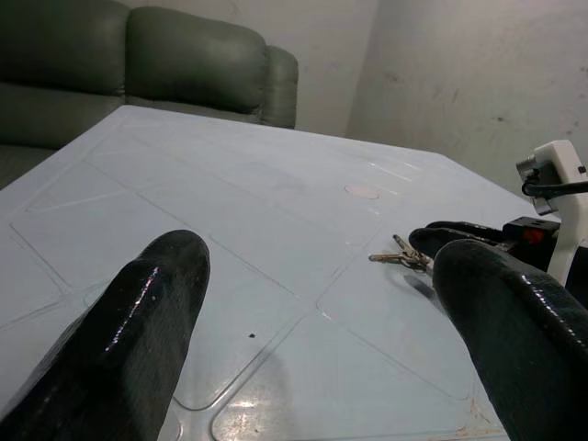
What is the distance between the surface at (457, 245) and the keys at pixel (401, 255), measured point to point, in inches? Answer: 10.6 inches
What distance separates the keys at pixel (401, 255) from the camera, in inches? Answer: 14.1 inches
From this vantage point, how far off is the surface at (294, 340), in inches? Answer: 9.0 inches
Would you say the surface at (489, 186) is behind the surface at (457, 245), depth-wise, from the camera's view? Answer: yes
Estimate the camera's range to the surface at (218, 317). Answer in inches. Answer: 9.1 inches
Do you think the surface at (286, 169) or the surface at (331, 207) is closer to the camera? Answer: the surface at (331, 207)
Estimate the distance between the camera and the surface at (333, 252). Answer in inches. Answer: 13.7 inches
